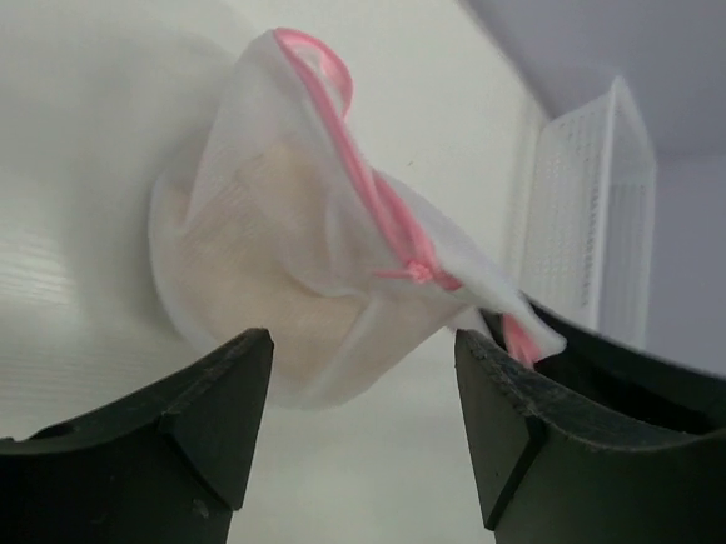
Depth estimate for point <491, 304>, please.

I'd say 19 centimeters.

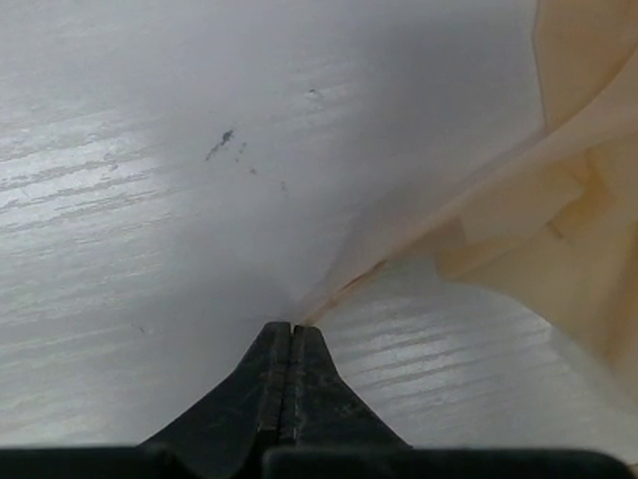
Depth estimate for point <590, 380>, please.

I'd say 16 centimeters.

